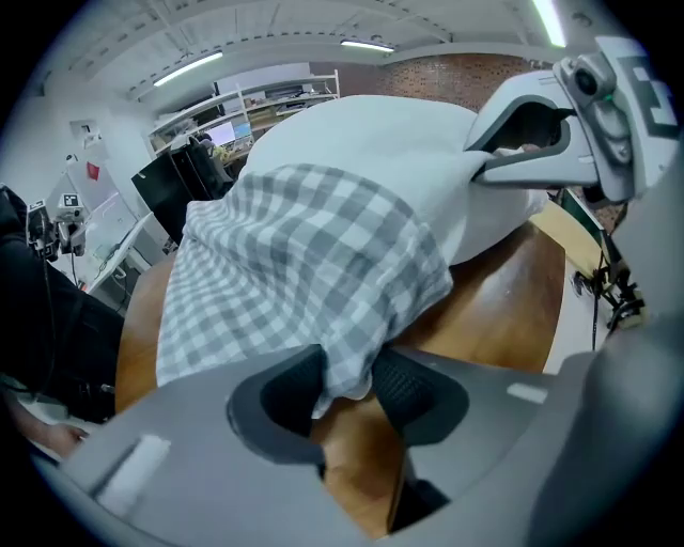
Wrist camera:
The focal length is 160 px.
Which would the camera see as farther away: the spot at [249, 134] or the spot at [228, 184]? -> the spot at [249, 134]
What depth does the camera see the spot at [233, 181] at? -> approx. 170 centimeters
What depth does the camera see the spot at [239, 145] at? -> approx. 185 centimeters
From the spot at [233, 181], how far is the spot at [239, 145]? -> approx. 76 centimeters
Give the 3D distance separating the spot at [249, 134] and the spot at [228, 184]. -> approx. 118 centimeters
